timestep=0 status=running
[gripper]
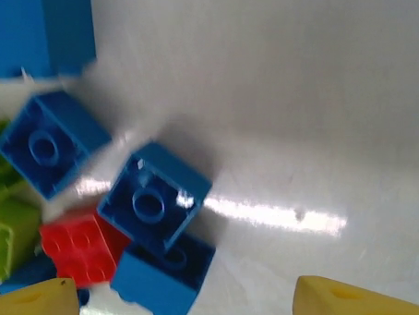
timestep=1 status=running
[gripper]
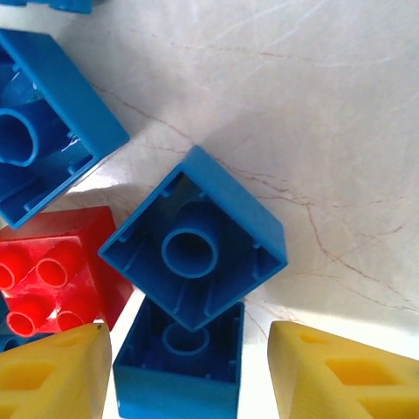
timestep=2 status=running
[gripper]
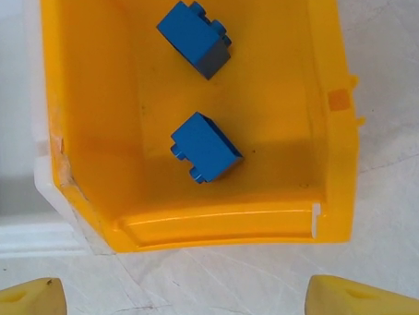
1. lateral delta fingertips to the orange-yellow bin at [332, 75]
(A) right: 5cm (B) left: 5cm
A
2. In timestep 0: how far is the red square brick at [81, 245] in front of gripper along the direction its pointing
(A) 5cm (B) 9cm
A
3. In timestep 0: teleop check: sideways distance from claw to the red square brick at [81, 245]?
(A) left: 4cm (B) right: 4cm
A
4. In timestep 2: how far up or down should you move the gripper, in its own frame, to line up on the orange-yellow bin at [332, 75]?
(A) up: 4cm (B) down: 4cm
A
